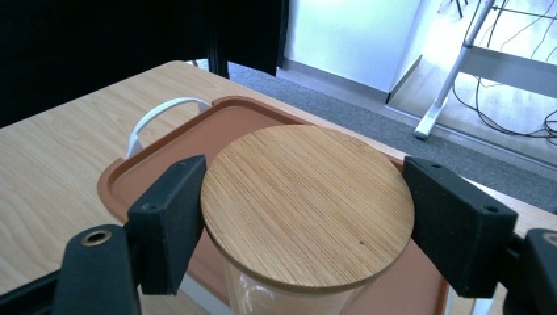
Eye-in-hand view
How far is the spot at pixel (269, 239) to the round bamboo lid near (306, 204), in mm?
I'd say 14 millimeters.
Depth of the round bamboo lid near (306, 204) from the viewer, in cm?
Close to 7.4 centimeters.
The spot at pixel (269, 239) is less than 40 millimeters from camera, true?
No
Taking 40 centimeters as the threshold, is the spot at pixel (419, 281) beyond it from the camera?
No
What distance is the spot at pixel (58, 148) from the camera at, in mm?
Estimated at 380 millimeters.
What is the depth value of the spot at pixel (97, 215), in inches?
Maybe 12.1 inches.
